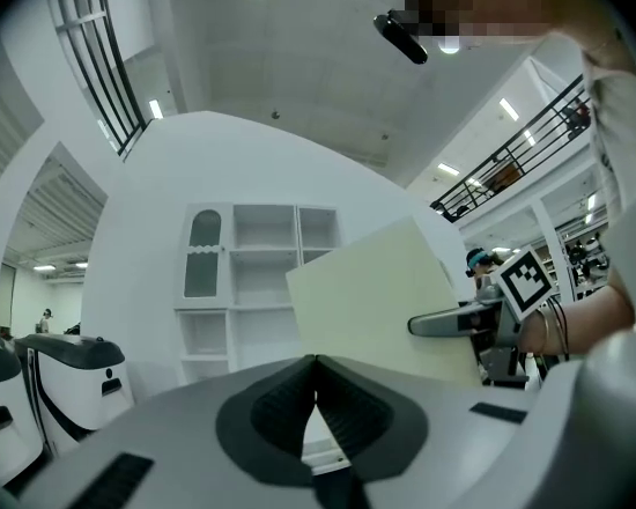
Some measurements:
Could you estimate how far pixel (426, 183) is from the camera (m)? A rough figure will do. 5.8
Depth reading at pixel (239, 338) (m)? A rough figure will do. 1.0
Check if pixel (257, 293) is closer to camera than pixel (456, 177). Yes.
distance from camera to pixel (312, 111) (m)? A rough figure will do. 3.7
